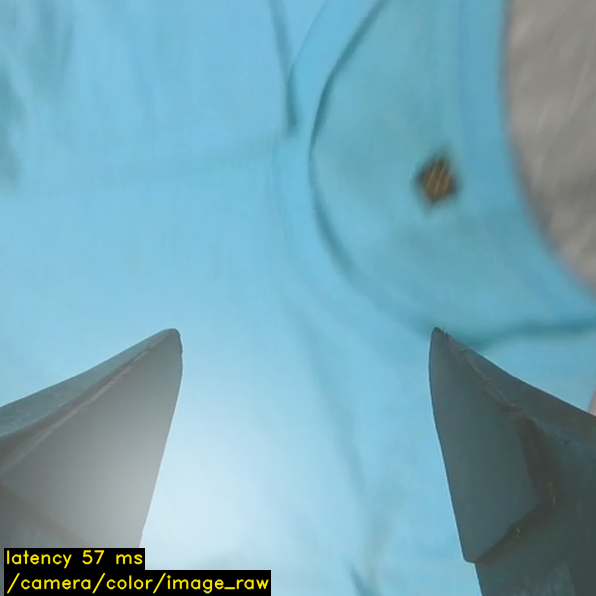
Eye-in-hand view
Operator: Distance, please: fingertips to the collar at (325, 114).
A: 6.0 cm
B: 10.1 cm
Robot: B
